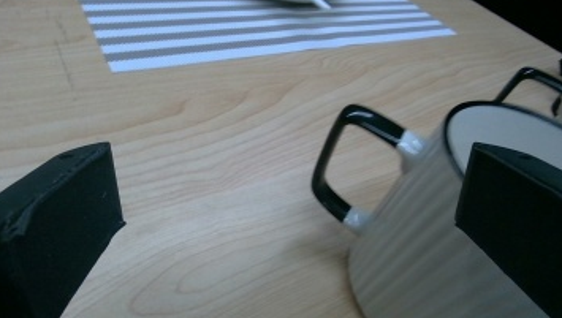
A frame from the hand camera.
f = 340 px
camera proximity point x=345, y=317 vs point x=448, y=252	point x=448, y=252
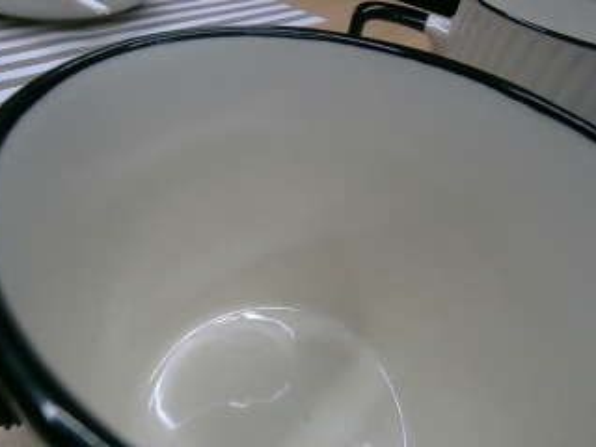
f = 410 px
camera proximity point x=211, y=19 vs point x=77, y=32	point x=77, y=32
